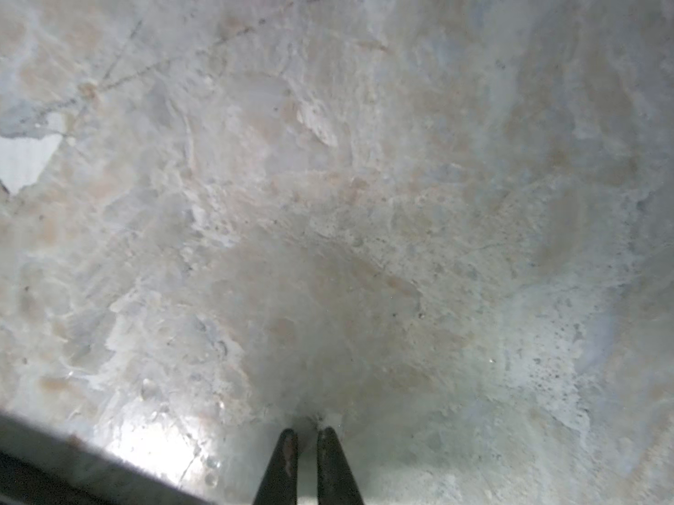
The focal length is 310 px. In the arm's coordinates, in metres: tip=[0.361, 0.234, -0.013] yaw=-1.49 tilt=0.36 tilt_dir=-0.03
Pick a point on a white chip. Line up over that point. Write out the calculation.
White chip: at (22, 158)
Spot straight below the gripper: (301, 439)
Gap right in the picture: about -0.079 m
Gap up in the picture: about 0.081 m
Picture right, in the arm's axes = (cos(yaw), sin(yaw)) = (cos(-1.49), sin(-1.49)) = (0.081, -0.997)
Picture up, in the arm's axes = (-sin(yaw), cos(yaw)) = (0.997, 0.081)
Move = gap right * picture right + gap up * picture up = -0.079 * (0.081, -0.997) + 0.081 * (0.997, 0.081) = (0.074, 0.085) m
Target = tip + move = (0.361, 0.234) + (0.074, 0.085) = (0.435, 0.319) m
Length of the move = sqrt(0.074^2 + 0.085^2) = 0.113 m
Lined up to begin with (within 0.02 m)? 0.113 >= 0.02, so no
